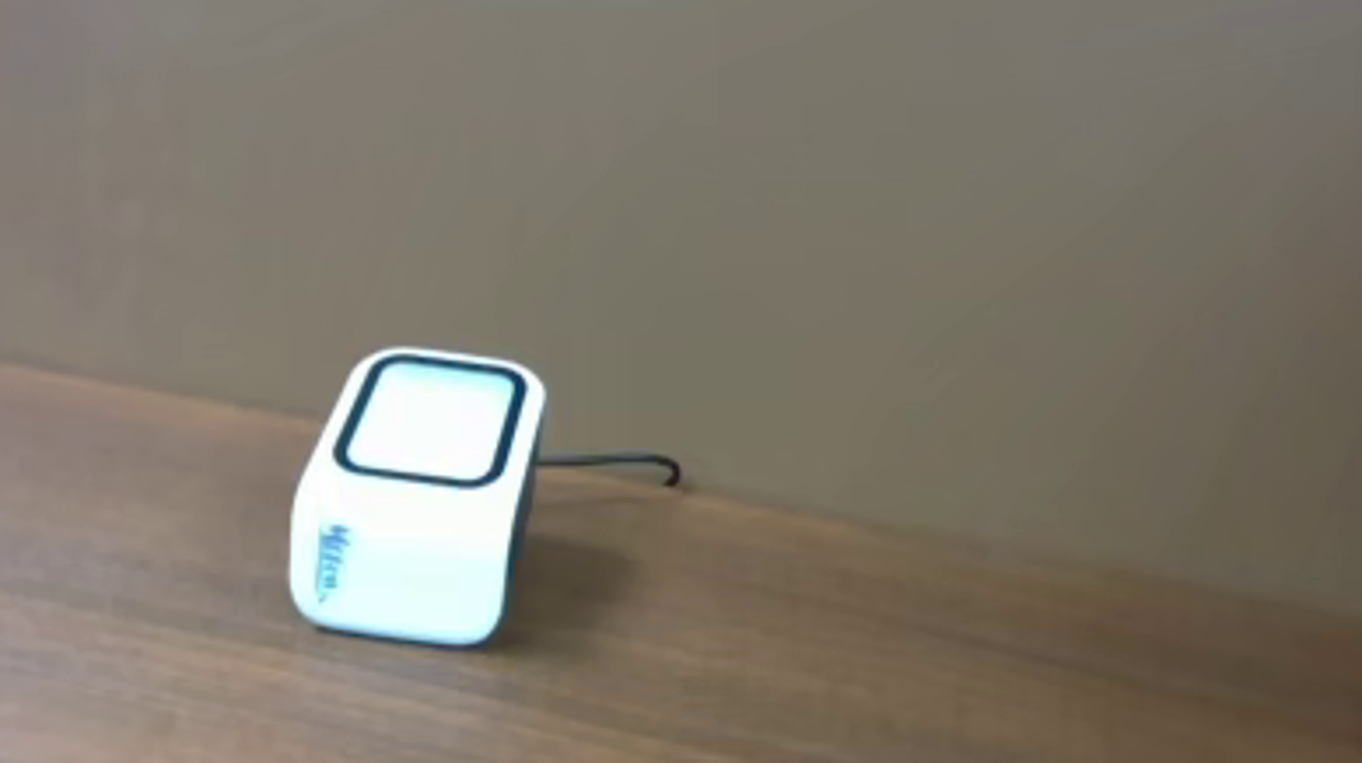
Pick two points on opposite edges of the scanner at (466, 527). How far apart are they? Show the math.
Real size ≈ 13.4 cm
Edge pixels: (412, 641), (539, 375)
Size in pixels = √((539 − 412)² + (641 − 375)²) = 295 px
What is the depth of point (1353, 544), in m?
0.585
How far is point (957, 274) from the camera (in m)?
0.568
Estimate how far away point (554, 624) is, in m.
0.498
